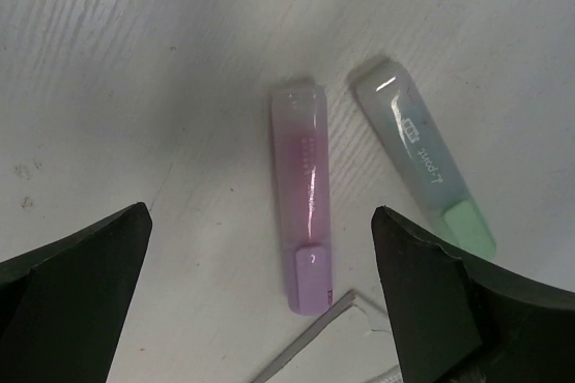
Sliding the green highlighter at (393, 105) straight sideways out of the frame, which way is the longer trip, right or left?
left
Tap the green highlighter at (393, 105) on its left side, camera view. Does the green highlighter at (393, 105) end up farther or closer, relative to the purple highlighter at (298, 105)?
farther
